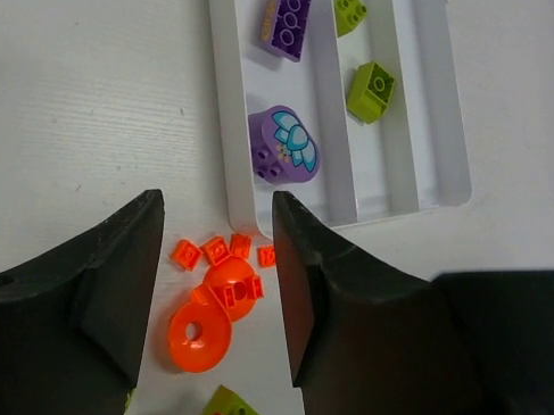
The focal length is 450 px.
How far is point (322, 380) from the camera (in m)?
0.08
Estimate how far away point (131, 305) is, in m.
0.11
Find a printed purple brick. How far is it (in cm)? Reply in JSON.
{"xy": [288, 5], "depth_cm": 36.2}
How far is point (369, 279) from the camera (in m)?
0.07
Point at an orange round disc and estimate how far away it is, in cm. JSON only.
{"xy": [234, 270], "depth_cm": 32.6}
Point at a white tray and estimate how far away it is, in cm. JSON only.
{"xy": [402, 164], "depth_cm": 41.7}
